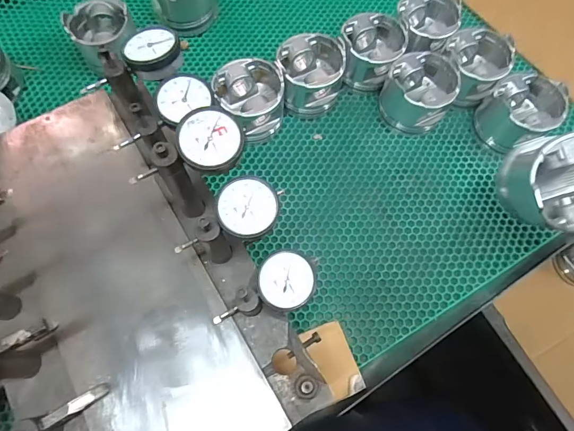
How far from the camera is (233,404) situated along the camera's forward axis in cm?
33.7

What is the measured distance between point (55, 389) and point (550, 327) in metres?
0.98

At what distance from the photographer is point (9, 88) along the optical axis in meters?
0.60

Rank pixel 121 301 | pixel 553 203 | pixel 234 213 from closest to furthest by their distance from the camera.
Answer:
pixel 234 213 → pixel 121 301 → pixel 553 203

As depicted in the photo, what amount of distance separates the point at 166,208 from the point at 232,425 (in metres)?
0.22

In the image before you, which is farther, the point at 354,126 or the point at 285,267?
the point at 354,126

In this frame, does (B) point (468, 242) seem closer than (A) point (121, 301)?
No

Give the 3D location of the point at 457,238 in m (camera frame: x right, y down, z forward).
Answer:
(0.248, 0.034, 0.553)

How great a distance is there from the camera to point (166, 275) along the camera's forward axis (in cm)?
37.7

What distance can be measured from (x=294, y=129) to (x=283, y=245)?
197 mm

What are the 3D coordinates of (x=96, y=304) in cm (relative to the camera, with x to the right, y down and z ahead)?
(-18.4, 8.6, 36.8)

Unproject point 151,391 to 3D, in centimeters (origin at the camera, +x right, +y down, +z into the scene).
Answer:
(-12.1, 15.7, 33.9)

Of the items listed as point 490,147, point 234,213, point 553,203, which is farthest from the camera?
point 490,147

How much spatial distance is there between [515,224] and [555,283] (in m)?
0.42

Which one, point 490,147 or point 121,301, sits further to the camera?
point 490,147

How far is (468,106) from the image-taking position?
639 millimetres

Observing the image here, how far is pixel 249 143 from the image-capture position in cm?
59.8

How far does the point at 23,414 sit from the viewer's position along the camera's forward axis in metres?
0.35

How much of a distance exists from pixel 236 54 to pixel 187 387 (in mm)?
554

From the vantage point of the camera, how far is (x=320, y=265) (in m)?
0.52

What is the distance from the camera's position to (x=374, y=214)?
559mm

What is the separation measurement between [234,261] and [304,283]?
0.08 metres

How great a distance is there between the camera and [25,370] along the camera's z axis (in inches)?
13.37
